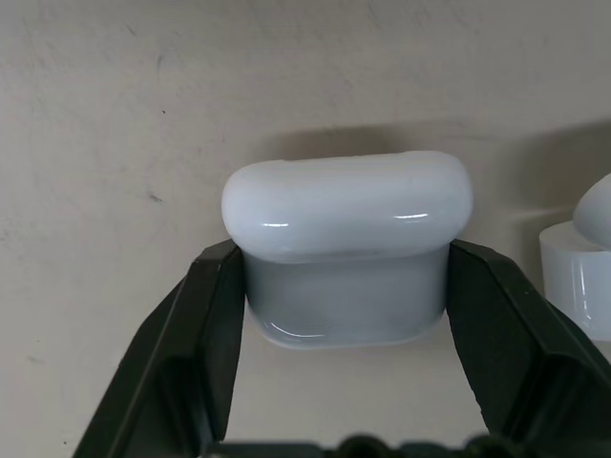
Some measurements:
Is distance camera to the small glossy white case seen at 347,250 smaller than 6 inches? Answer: yes
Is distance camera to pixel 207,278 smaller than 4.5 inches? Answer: yes
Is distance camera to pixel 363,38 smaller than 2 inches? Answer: no
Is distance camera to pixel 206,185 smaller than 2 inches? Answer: no
